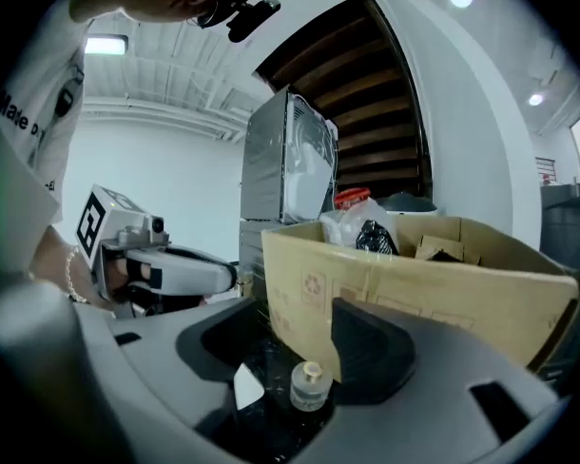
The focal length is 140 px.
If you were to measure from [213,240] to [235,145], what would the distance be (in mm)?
1727

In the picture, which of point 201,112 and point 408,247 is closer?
point 408,247

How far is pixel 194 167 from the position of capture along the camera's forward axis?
194.6cm

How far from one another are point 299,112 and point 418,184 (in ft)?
5.64

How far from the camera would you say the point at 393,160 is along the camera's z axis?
1332 millimetres

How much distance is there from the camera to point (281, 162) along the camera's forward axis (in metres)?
0.70

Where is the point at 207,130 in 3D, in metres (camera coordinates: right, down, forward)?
(-1.342, -1.624, 1.864)

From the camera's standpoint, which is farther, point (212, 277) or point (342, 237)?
point (342, 237)

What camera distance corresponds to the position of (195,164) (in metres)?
1.95

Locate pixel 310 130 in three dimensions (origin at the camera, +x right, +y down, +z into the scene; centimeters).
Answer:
(12.4, -63.6, 78.6)

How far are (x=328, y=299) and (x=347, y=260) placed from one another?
0.07m

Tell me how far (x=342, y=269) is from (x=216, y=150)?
2760mm

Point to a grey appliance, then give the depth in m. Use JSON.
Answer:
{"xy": [286, 179], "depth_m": 0.716}

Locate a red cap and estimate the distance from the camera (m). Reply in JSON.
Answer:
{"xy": [353, 197], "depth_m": 0.390}

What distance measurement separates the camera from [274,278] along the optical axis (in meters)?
0.31

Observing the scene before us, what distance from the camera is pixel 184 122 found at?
1.59m

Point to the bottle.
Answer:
[310,385]

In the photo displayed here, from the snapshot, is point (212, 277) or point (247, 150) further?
point (247, 150)

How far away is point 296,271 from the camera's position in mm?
248

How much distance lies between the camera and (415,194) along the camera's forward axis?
150.9 cm
